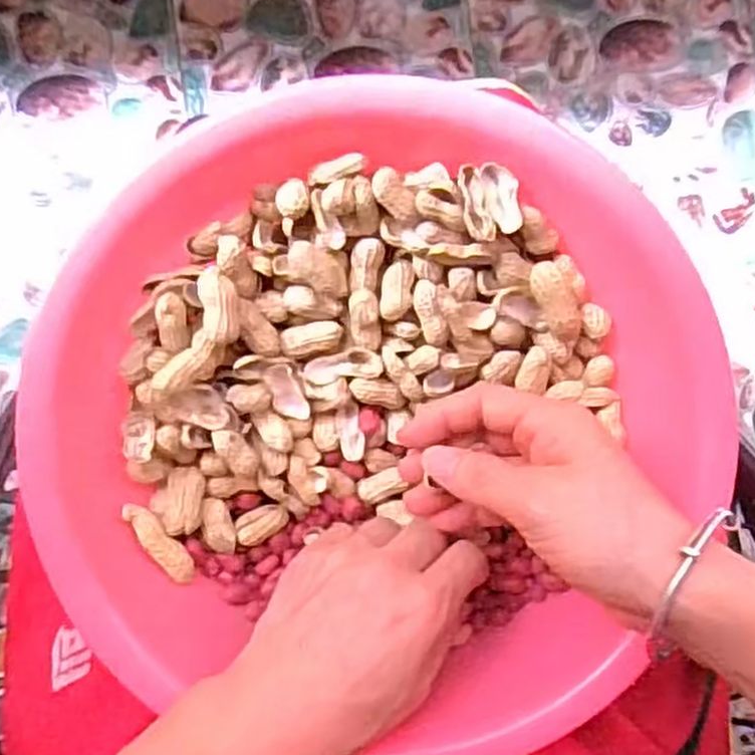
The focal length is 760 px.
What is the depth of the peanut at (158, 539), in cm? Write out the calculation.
Edge pixels: (124, 505), (192, 579)
True span ≈ 4.3 cm
Span in the image = √((192 - 124)² + (579 - 505)²) = 100 px
Depth = focal length × true span / span in the image = 760 × 4.3 / 100 = 32.7 cm
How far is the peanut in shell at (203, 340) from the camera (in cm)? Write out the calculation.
Edge pixels: (219, 270), (159, 401)
True span ≈ 5.8 cm
Span in the image = √((219 - 159)² + (401 - 270)²) = 144 px
Depth = focal length × true span / span in the image = 760 × 5.8 / 144 = 30.6 cm
